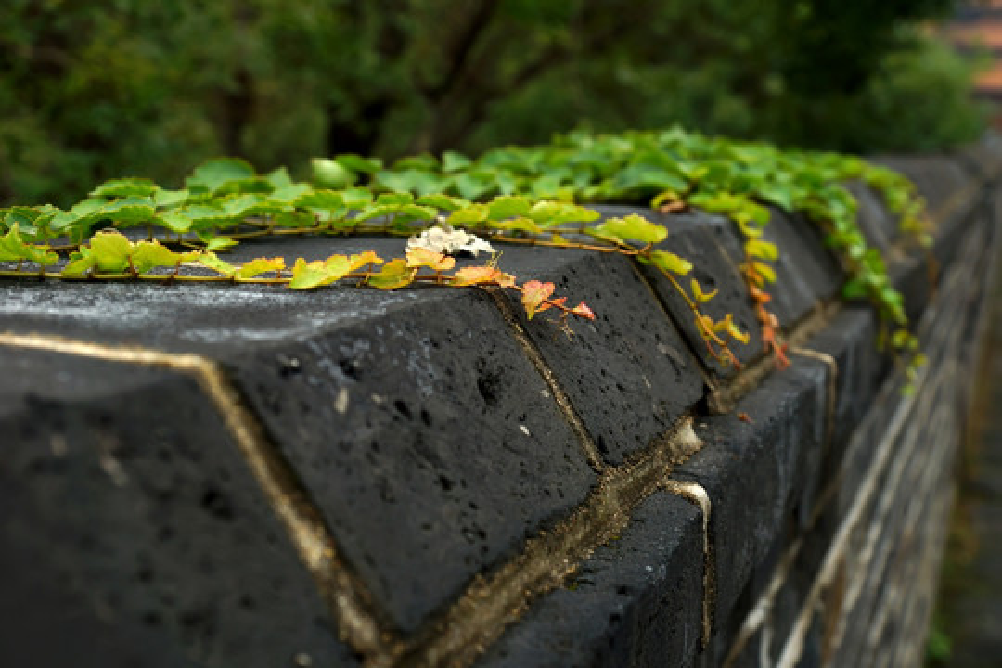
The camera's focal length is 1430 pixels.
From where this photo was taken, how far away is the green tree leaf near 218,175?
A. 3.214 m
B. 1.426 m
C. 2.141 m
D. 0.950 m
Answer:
D
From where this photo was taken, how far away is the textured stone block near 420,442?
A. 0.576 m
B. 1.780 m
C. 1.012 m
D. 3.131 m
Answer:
A
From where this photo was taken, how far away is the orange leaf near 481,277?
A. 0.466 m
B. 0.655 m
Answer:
B
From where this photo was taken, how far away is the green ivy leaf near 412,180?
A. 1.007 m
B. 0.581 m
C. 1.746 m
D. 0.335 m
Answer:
A
